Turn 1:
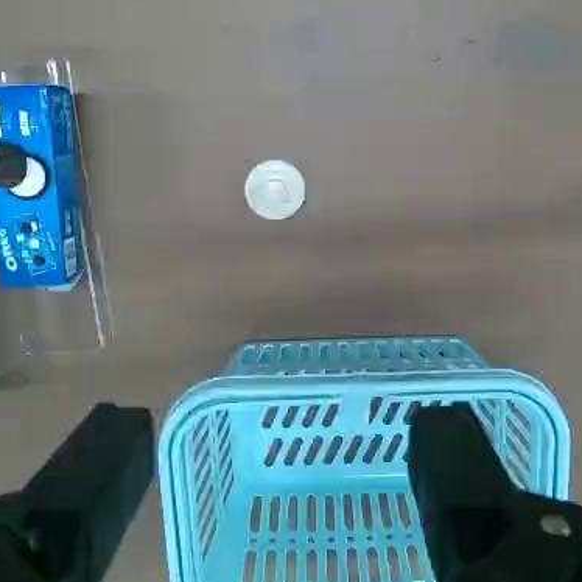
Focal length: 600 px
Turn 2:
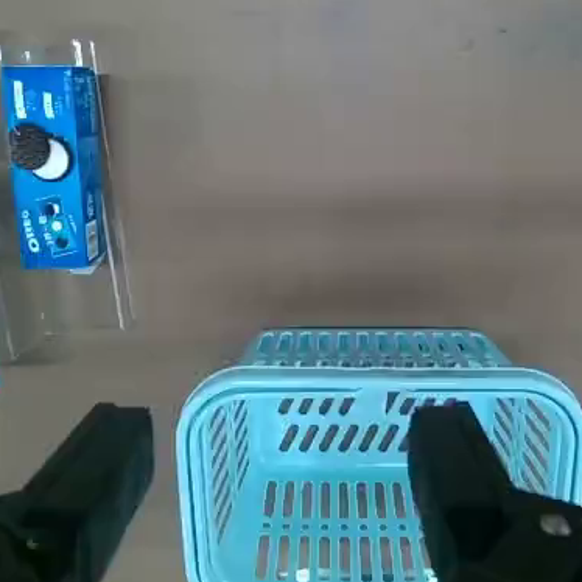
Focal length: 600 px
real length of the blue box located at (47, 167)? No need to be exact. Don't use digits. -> seventeen centimetres
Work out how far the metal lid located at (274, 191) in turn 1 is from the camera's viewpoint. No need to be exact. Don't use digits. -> sixty centimetres
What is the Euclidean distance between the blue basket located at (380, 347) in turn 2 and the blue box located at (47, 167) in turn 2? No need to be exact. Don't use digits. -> thirty-four centimetres
